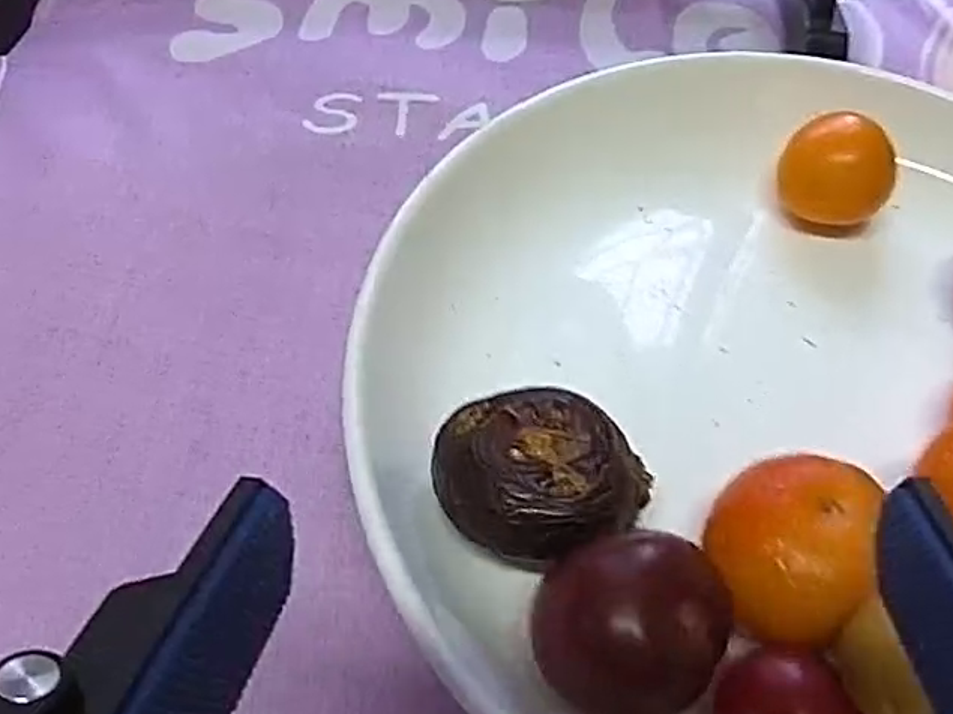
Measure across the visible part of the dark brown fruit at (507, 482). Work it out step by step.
Physical span: about 4.1 cm
Opposite edges: (444, 512), (620, 431)
Span in pixels = sqrt((620 - 444)^2 + (512 - 431)^2) = 194 px
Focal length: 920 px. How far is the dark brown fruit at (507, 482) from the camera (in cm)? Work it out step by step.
Distance = focal length * physical span / span in pixels = 920 * 4.1 / 194 = 19.4 cm
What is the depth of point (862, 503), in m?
0.178
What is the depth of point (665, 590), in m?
0.158
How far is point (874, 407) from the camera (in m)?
0.241
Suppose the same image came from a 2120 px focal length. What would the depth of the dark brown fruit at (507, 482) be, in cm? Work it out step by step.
Distance = focal length * physical span / span in pixels = 2120 * 4.1 / 194 = 44.8 cm
